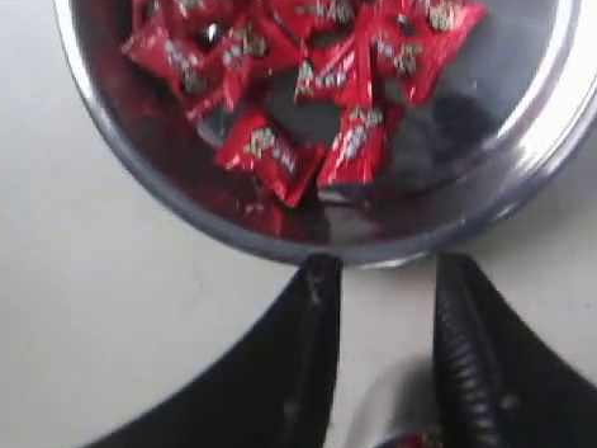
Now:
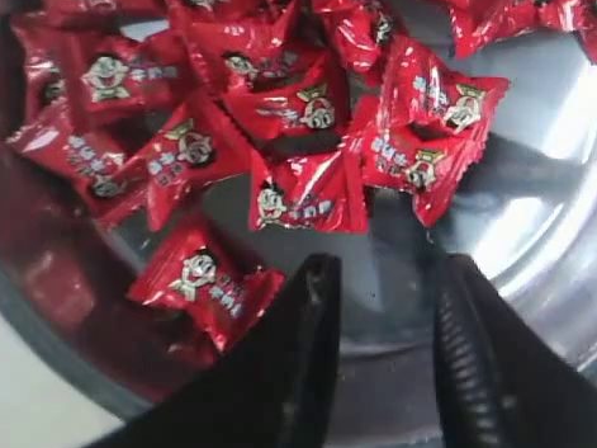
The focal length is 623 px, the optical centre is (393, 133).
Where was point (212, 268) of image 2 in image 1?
[272, 136]
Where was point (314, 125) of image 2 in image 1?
[337, 18]
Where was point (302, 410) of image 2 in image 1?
on the gripper
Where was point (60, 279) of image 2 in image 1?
[163, 145]
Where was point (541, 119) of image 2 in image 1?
[514, 0]
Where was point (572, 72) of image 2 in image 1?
out of view
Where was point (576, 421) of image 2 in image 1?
on the gripper
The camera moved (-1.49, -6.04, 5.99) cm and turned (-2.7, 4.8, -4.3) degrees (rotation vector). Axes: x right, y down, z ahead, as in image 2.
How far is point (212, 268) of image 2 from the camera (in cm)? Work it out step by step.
Match in image 1: (272, 136)
Lens distortion: small
Without the rotation = (272, 136) rotated by (2.7, -4.8, 4.3) degrees = (218, 95)
Parallax in y = 95 - 268 = -173 px
Pixels from centre = 95 - 133 = -38 px
Depth = (focal length × move down - pixels from centre × move ahead) / parallax = (623 × (-6.04) - (-38) × 5.99) / (-173) = (-3762.92 - (-227.62)) / (-173) = -3535.3 / (-173) = 20.4 cm
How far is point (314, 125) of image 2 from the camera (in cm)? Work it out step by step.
Match in image 1: (337, 18)
Lens distortion: small
Without the rotation = (337, 18) rotated by (2.7, -4.8, 4.3) degrees = (293, -20)
Parallax in y = -20 - 125 = -145 px
Pixels from centre = -20 - 133 = -153 px
Depth = (focal length × move down - pixels from centre × move ahead) / parallax = (623 × (-6.04) - (-153) × 5.99) / (-145) = (-3762.92 - (-916.47)) / (-145) = -2846.45 / (-145) = 19.6 cm
